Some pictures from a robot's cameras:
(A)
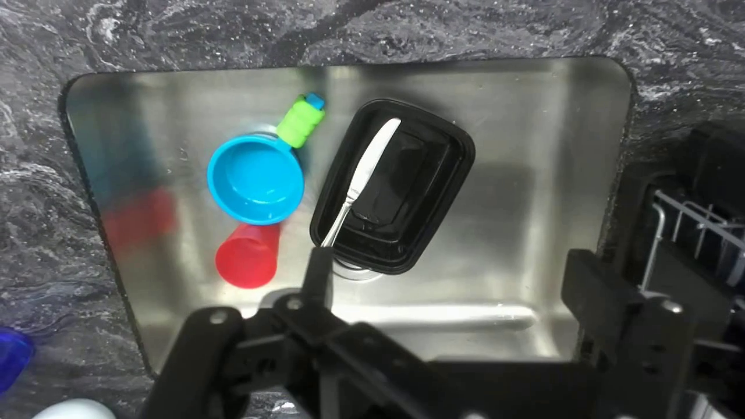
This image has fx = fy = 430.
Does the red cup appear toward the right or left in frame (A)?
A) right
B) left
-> B) left
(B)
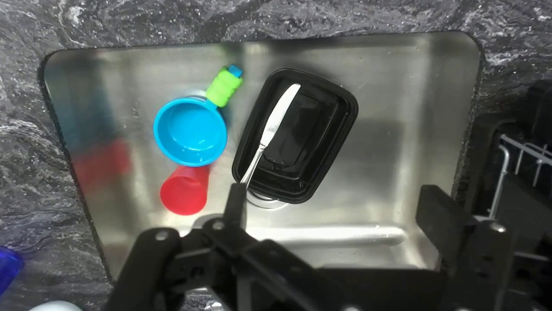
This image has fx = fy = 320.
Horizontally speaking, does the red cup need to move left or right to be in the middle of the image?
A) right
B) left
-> A) right
